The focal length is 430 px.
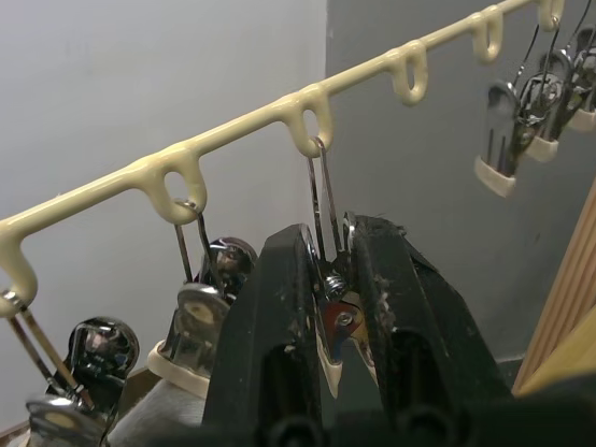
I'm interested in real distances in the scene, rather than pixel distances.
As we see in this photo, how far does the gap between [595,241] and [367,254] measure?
1.374 feet

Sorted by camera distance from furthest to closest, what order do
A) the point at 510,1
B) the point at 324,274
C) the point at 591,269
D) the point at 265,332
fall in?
1. the point at 591,269
2. the point at 510,1
3. the point at 324,274
4. the point at 265,332

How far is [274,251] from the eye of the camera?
0.091 meters

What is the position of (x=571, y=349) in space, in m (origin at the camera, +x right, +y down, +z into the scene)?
(0.236, 0.109, 0.363)

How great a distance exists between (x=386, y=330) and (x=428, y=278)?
1.6 centimetres

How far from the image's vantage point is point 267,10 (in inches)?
33.03

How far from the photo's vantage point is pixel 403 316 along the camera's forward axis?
67mm

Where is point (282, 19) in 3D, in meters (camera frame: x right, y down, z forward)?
(-0.031, -0.424, 0.867)

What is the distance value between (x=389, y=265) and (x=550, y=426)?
0.036 m

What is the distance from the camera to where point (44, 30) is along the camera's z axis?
2.132 feet

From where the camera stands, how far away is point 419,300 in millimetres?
70

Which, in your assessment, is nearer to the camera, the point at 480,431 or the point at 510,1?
the point at 480,431

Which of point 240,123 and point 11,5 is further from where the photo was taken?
point 11,5

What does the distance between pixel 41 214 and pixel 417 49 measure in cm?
13.4

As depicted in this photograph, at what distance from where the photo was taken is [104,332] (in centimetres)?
13.0

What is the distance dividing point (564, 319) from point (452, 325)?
458mm

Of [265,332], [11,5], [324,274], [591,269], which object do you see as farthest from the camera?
[11,5]

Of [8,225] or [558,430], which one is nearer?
[558,430]

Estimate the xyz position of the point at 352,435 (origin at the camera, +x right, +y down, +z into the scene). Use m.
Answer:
(0.007, 0.026, 0.052)

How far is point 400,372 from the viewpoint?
65 millimetres

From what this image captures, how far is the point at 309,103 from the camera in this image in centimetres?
12.6

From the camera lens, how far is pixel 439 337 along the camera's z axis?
0.211ft

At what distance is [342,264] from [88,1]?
75.5cm
